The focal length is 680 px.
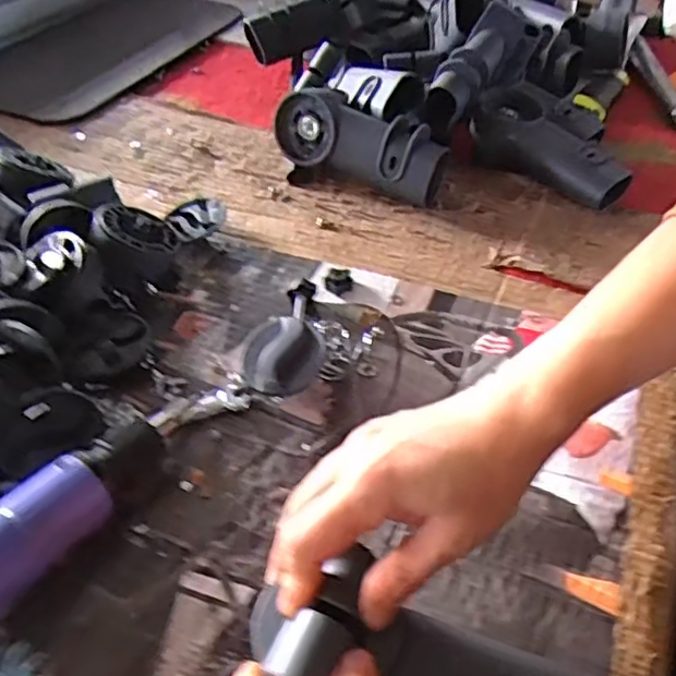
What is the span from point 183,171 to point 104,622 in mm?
439

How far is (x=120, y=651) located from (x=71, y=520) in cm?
6.8

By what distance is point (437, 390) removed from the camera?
0.458m

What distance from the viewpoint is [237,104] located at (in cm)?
79.5

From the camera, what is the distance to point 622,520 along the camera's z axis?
375 mm

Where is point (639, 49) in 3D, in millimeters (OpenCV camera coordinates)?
(374, -358, 816)

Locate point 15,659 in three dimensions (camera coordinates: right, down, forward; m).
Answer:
(-0.148, 0.148, 0.327)

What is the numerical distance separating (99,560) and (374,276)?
0.280 m

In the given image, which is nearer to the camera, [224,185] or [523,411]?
[523,411]

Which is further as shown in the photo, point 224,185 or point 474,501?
point 224,185

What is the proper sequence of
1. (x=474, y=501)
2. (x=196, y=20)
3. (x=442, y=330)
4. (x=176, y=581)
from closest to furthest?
(x=474, y=501) → (x=176, y=581) → (x=442, y=330) → (x=196, y=20)

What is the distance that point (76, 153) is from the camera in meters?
0.690

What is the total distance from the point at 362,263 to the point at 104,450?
25.3cm

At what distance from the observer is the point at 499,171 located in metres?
0.636

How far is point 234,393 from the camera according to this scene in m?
0.444

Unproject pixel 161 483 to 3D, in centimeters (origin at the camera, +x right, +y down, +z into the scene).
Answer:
(-10.1, 8.4, 39.9)

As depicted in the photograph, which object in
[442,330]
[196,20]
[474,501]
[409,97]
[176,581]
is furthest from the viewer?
[196,20]

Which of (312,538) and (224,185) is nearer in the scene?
(312,538)

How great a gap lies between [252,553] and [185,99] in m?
0.573

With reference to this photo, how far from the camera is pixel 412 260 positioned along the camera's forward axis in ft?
1.788

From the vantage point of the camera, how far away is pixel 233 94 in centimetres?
80.5

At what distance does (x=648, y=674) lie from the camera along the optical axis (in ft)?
1.048

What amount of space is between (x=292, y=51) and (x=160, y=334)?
1.450 ft
